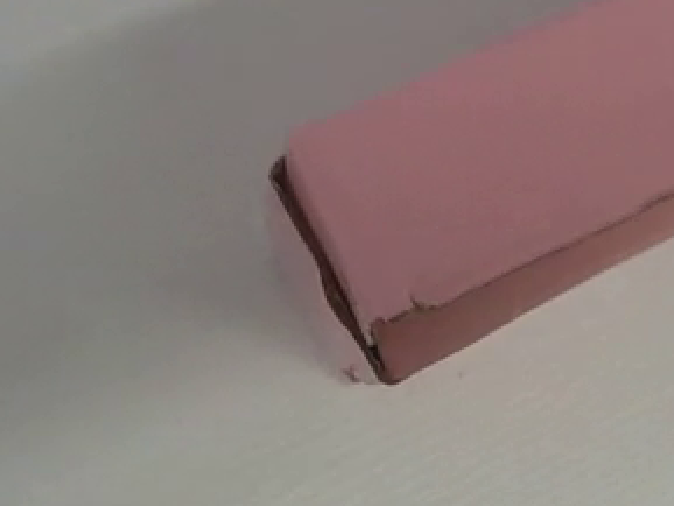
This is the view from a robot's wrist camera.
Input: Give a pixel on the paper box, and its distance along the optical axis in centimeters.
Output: (668, 115), 15 centimeters
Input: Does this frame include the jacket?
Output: no
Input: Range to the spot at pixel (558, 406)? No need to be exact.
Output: ~25 centimeters
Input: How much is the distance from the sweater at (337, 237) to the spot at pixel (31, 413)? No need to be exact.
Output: not in this picture
